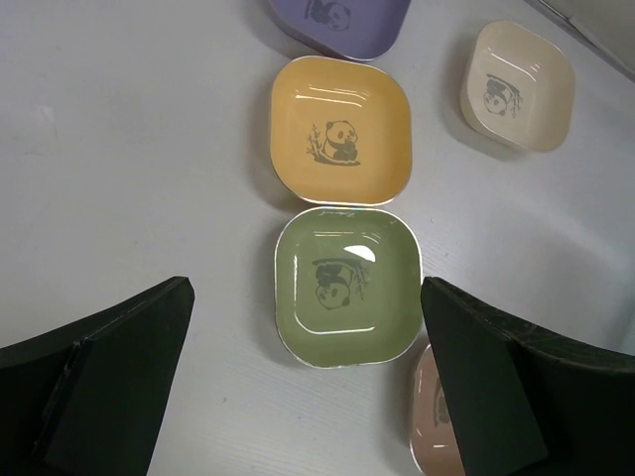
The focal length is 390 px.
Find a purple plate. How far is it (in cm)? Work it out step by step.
Location: (355, 30)
Endpoints: (283, 30), (399, 30)
Size in the image = 399 - 283 = 116 px
Actual size ≈ 12.1 cm
Distance = focal length * actual size / size in the image = 390 * 12.1 / 116 = 40.7 cm
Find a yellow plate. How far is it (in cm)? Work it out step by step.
Location: (340, 113)
Endpoints: (271, 130), (410, 130)
Size in the image = 410 - 271 = 139 px
Actual size ≈ 14.0 cm
Distance = focal length * actual size / size in the image = 390 * 14.0 / 139 = 39.3 cm
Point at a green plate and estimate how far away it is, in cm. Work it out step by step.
Location: (347, 262)
Endpoints: (349, 208), (349, 365)
Size in the image = 365 - 208 = 157 px
Actual size ≈ 14.6 cm
Distance = focal length * actual size / size in the image = 390 * 14.6 / 157 = 36.3 cm
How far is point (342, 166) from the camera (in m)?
0.395
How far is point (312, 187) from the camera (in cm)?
38.0
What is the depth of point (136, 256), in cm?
33.2
